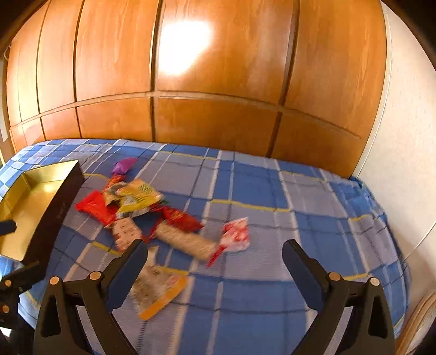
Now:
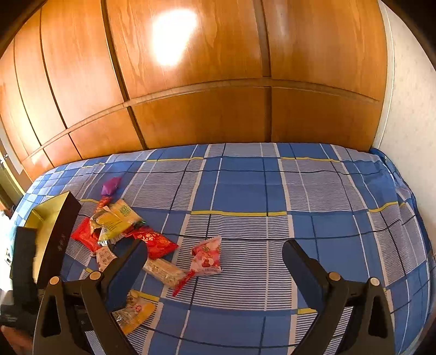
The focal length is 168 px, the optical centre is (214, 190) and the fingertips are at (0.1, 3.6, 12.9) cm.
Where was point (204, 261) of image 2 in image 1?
[236, 236]
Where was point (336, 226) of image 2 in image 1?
[326, 225]
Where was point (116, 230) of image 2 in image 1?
[145, 202]
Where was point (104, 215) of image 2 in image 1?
[125, 188]
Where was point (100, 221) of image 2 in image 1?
[124, 192]
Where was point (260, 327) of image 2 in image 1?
[283, 295]
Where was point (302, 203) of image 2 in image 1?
[300, 206]
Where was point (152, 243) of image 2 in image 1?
[180, 221]
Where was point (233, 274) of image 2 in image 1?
[255, 252]
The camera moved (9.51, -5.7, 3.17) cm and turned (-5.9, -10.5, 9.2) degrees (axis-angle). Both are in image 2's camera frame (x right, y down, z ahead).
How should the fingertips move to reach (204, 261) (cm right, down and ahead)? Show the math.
Match in image 1: (236, 236)
Lens distortion: small
With the camera's turn undone = (236, 236) rotated by (5.9, 10.5, -9.2) degrees = (273, 213)
Parallax in x = 273 - 204 = 69 px
Pixels from centre = 273 - 214 = 59 px
Depth = (focal length · move right - pixels from centre · move ahead) / parallax = (168 · 9.51 - 59 · 3.17) / 69 = (1597.68 - 187.03) / 69 = 1410.65 / 69 = 20.4 cm
Right of the camera ≈ -1.3 cm
Down from the camera ≈ 9.1 cm
From the fingertips = (right, down, depth) - fingertips = (-1.3, 9.1, 20.4) - (0.1, 3.6, 12.9) = (-1.4, 5.5, 7.5) cm
Would closing now pinch that exact spot? no
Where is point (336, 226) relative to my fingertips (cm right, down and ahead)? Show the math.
Match in image 1: (326, 225)
Lens distortion: too large to triangulate
Estimated depth ≈ 22.2 cm
Right of the camera ≈ 20.5 cm
Down from the camera ≈ 5.9 cm
From the fingertips = (right, down, depth) - fingertips = (20.5, 5.9, 22.2) - (0.1, 3.6, 12.9) = (20.4, 2.3, 9.3) cm
Would closing now pinch that exact spot? no
